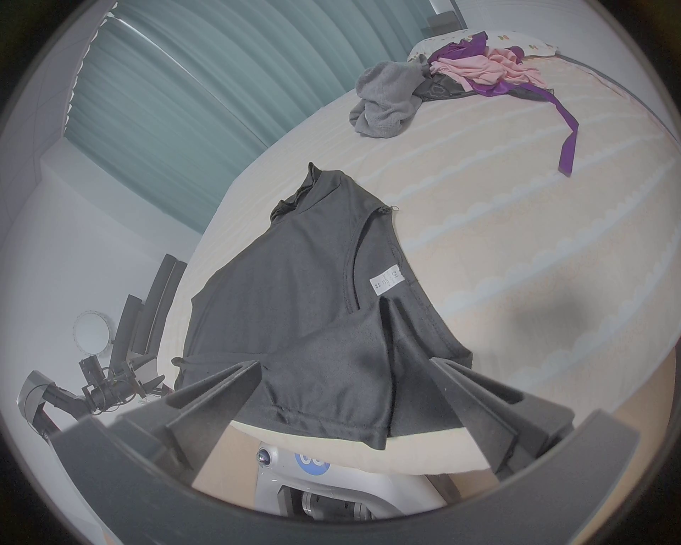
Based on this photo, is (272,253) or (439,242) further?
(272,253)

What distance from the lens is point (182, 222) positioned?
198.2cm

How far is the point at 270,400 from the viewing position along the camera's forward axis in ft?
0.577

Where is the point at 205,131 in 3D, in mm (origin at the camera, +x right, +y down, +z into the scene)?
(-1181, -1228, 1120)

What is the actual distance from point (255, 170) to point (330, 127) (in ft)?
1.885

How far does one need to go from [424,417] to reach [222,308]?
401 mm

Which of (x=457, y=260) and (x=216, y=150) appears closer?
(x=457, y=260)

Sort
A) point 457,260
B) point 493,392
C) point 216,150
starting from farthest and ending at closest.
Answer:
1. point 216,150
2. point 457,260
3. point 493,392

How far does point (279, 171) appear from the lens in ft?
1.919

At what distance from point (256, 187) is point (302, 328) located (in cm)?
68.2

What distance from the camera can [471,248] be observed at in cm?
14.7

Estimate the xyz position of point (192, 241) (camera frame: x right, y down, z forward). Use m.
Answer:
(-2.033, -0.434, 2.090)

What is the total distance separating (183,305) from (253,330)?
59.3cm

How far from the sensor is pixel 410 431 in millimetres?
105

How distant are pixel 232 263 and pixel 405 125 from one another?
49.8cm

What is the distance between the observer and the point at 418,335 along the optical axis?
13.9cm

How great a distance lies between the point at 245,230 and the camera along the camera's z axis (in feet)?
1.577

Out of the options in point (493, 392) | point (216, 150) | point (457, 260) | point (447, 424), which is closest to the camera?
point (493, 392)

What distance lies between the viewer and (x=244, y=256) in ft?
1.282

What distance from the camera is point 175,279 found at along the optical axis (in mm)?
1723

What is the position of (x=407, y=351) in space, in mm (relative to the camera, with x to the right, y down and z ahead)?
(53, 62, 134)

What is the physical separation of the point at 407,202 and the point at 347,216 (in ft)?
0.274

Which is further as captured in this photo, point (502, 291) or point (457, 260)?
point (457, 260)
